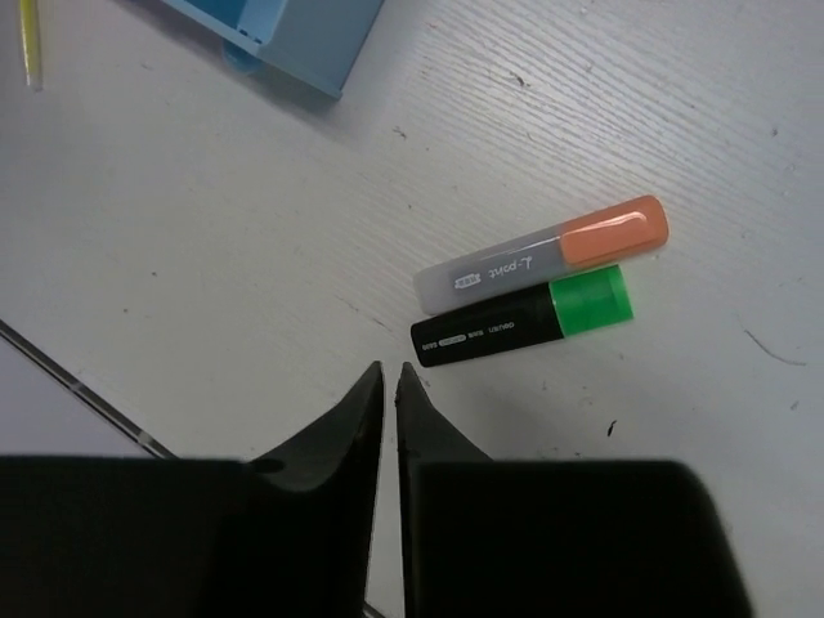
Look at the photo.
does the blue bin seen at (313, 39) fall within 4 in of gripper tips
no
